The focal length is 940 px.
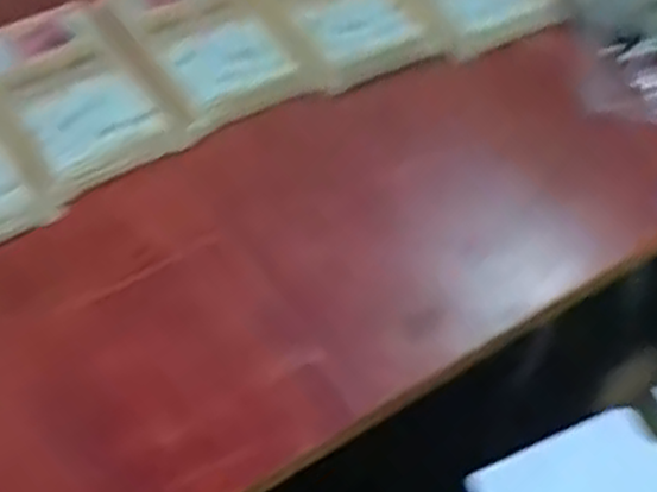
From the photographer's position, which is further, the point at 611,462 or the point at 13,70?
the point at 13,70

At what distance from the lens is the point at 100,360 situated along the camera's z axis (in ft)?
1.445

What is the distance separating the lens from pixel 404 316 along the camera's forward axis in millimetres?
447

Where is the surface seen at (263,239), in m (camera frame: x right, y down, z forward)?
(-0.033, -0.003, 0.485)

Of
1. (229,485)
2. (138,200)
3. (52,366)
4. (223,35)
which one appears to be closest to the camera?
(229,485)

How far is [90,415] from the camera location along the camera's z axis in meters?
0.415

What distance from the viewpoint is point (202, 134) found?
538mm

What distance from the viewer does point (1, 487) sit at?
394 millimetres

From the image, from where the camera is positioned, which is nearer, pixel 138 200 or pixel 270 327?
pixel 270 327

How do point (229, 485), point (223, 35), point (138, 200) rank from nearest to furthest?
1. point (229, 485)
2. point (138, 200)
3. point (223, 35)

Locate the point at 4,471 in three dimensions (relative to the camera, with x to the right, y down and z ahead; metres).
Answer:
(-0.136, 0.095, 0.400)

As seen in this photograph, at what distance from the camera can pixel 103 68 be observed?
1.833 feet

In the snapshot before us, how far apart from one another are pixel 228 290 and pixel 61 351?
0.083 metres

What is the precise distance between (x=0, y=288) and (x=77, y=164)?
8.1 cm

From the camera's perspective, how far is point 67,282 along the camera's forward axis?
0.466 meters

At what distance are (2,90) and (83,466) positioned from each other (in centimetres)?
24.5

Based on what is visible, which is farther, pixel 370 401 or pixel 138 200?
pixel 138 200

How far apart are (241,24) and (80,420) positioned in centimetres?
27.6

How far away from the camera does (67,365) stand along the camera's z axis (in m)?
0.435

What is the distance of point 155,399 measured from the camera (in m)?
0.420

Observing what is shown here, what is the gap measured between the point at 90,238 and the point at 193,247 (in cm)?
5.2

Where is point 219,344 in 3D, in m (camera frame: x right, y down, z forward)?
(-0.051, 0.046, 0.442)

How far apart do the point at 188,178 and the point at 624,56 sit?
259 millimetres
